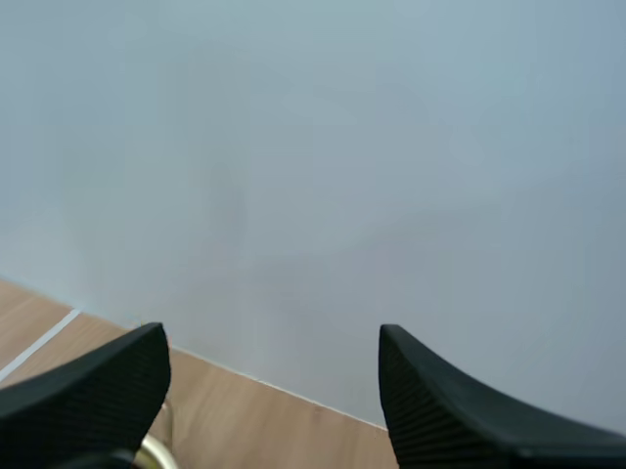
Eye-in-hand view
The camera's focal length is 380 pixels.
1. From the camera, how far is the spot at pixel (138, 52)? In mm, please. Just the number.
297
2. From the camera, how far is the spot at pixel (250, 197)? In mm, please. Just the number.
317
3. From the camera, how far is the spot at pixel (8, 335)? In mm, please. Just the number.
410
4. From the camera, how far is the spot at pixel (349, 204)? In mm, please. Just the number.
270
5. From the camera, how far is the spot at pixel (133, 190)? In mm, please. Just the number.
398
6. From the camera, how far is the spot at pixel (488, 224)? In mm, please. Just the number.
226
